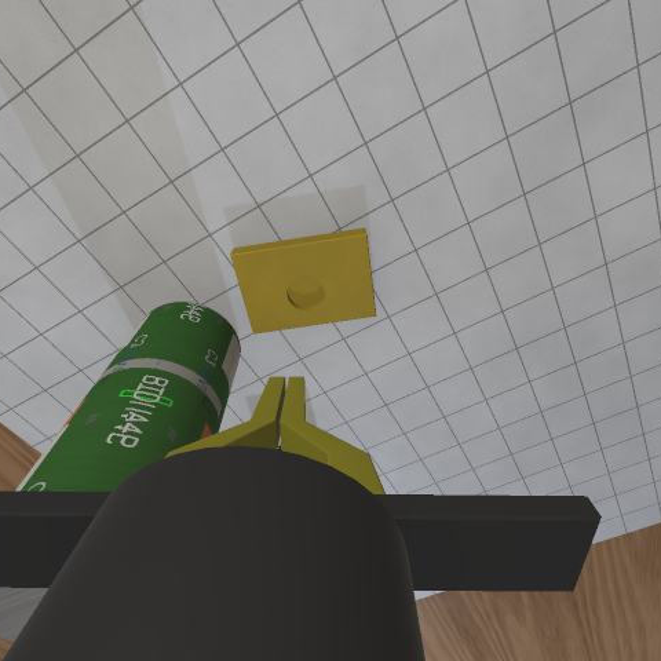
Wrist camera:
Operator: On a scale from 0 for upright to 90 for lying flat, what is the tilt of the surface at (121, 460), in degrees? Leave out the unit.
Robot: 0
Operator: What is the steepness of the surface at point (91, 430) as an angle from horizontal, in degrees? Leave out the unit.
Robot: 90
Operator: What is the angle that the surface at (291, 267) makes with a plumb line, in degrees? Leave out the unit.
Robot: 90
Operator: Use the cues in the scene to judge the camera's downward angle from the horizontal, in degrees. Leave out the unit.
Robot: 59
